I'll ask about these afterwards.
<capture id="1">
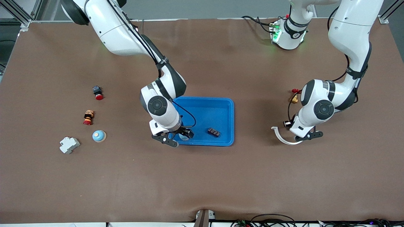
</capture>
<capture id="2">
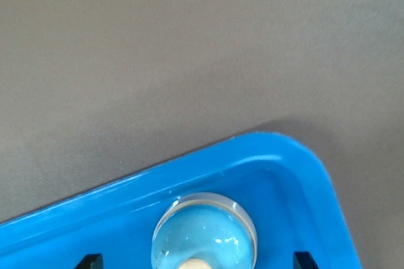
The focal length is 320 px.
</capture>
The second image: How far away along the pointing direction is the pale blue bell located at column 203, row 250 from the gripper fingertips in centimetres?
Roughly 0.6 centimetres.
